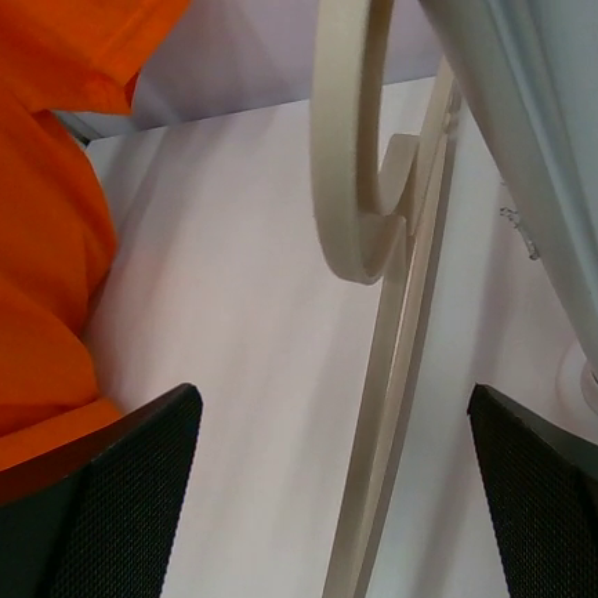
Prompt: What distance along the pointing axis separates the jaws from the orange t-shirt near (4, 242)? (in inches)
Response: The fingertips would come level with the orange t-shirt after a forward move of 6 inches.

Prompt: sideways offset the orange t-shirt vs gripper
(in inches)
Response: The sideways correction needed to align the end effector with the orange t-shirt is 8 inches to the left.

